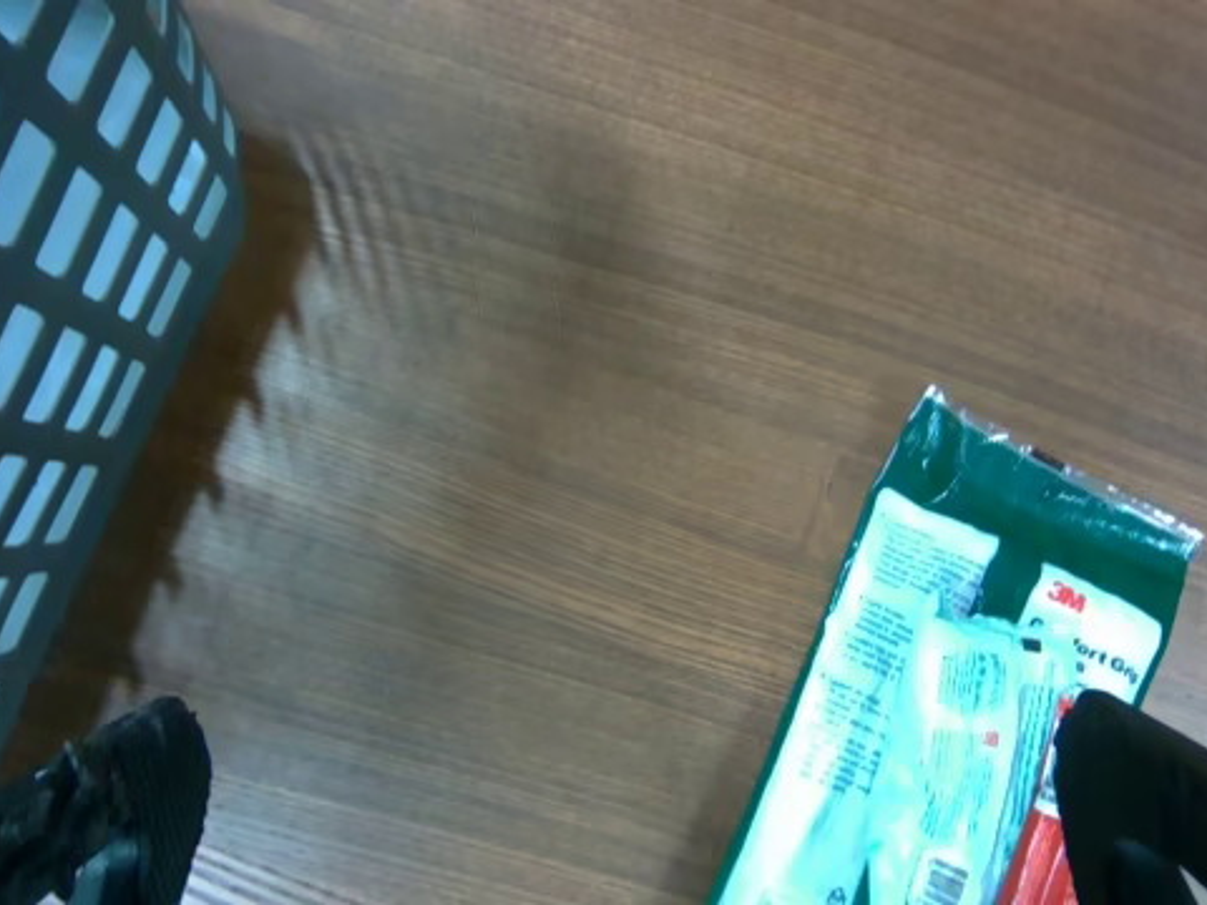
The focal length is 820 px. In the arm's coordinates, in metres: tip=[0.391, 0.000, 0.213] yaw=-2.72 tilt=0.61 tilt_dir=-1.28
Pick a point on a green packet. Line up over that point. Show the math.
Green packet: at (997, 536)
Spot straight below the gripper: (576, 625)
Error right in the picture ≈ 0.166 m
Error up in the picture ≈ 0.036 m
Picture right, in the arm's axes = (cos(yaw), sin(yaw)) = (cos(-2.72), sin(-2.72)) = (-0.912, -0.409)
Picture up, in the arm's axes = (-sin(yaw), cos(yaw)) = (0.409, -0.912)
Move = error right · picture right + error up · picture up = 0.166 · (-0.912, -0.409) + 0.036 · (0.409, -0.912) = (-0.137, -0.101) m
Target = tip + move = (0.391, 0.000) + (-0.137, -0.101) = (0.254, -0.101) m
Distance to move = √((-0.137)² + (-0.101)²) = 0.170 m
Lined up before the move (within 0.02 m)? 0.170 ≥ 0.02, so no
